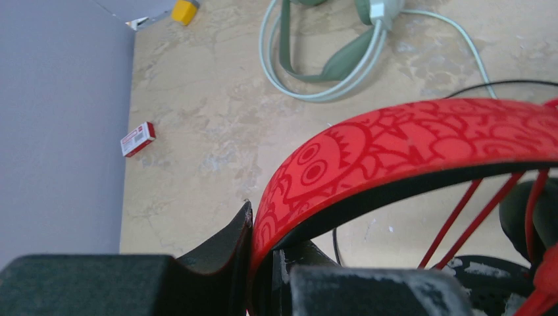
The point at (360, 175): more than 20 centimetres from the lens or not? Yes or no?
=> no
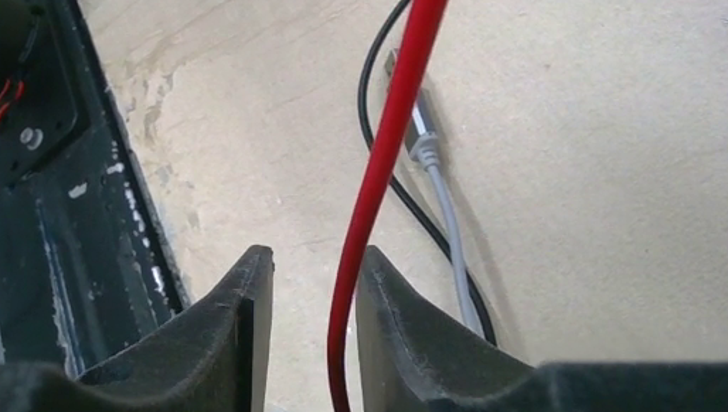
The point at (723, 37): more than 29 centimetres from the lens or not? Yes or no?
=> no
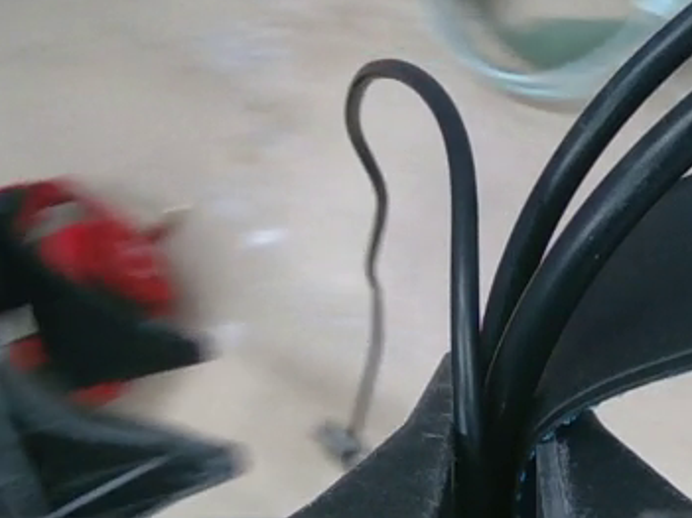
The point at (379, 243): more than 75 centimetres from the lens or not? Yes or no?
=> no
